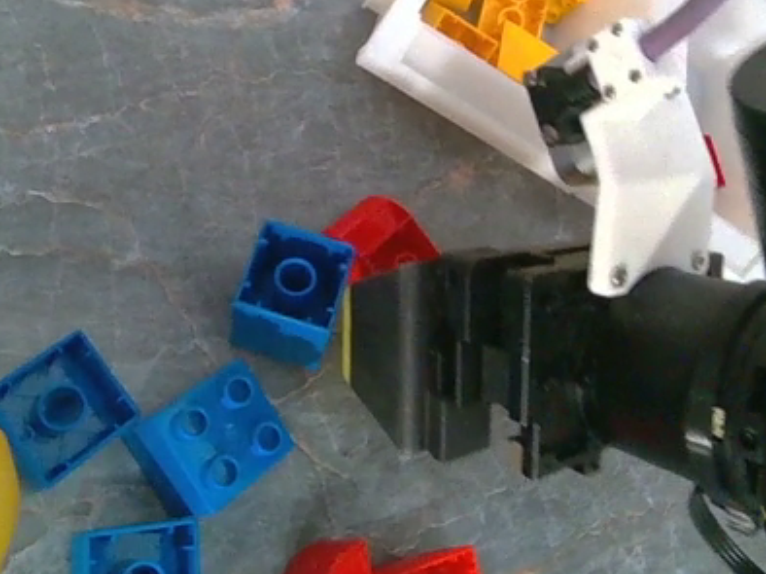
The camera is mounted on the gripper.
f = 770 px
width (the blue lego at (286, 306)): 33 millimeters
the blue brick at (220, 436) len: 43 millimeters
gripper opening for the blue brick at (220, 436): 31 millimeters
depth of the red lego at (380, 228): 290 millimeters
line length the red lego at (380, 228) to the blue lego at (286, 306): 55 millimeters
